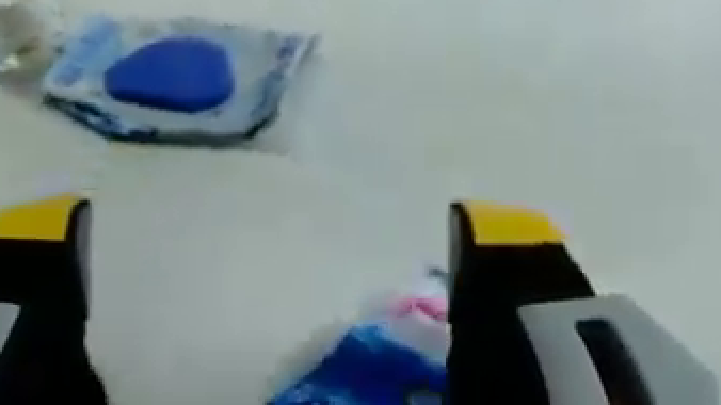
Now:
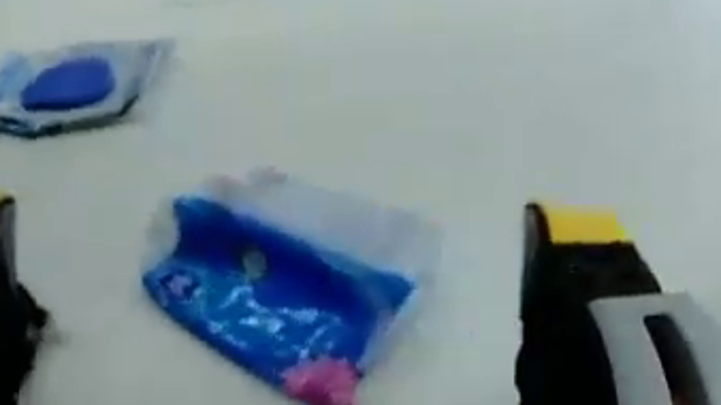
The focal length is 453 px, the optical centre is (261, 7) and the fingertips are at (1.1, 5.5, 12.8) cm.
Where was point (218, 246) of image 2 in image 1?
[382, 383]
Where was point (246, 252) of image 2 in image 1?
[415, 392]
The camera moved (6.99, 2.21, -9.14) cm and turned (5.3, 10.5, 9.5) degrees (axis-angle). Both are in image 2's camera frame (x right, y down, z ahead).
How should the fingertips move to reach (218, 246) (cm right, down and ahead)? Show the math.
Same point in image 1: (382, 383)
Lens distortion: too large to triangulate
Depth by eye: about 21.0 cm
Right of the camera: about -2.2 cm
Down from the camera: about 12.3 cm
From the fingertips = (right, down, depth) - fingertips = (-2.2, 12.3, 21.0) - (1.1, 5.5, 12.8) = (-3.3, 6.8, 8.2) cm
Between the fingers? no
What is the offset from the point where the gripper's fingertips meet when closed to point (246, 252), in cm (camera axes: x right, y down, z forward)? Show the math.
Same point in image 1: (415, 392)
Lens distortion: too large to triangulate
Depth by eye: about 20.4 cm
Right of the camera: about -0.8 cm
Down from the camera: about 12.3 cm
From the fingertips = (right, down, depth) - fingertips = (-0.8, 12.3, 20.4) - (1.1, 5.5, 12.8) = (-1.9, 6.8, 7.6) cm
Between the fingers? no
